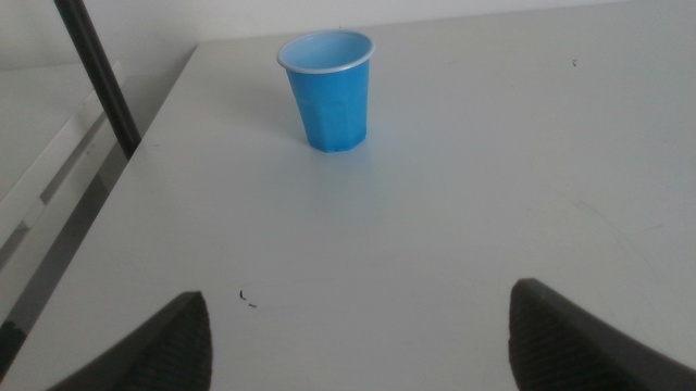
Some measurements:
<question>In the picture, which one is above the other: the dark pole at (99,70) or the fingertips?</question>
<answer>The dark pole at (99,70)</answer>
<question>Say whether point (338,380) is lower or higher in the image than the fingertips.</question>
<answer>Lower</answer>
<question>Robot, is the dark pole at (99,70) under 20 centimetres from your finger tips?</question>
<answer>No</answer>
